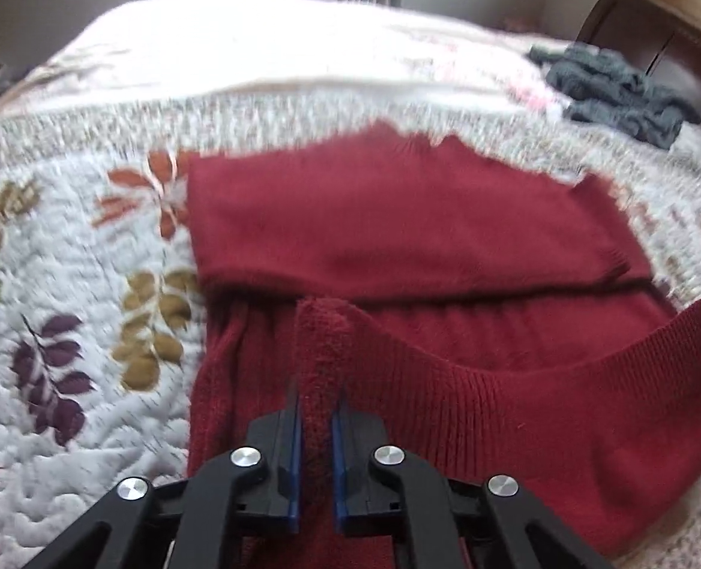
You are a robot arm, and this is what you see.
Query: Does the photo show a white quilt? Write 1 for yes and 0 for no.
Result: 1
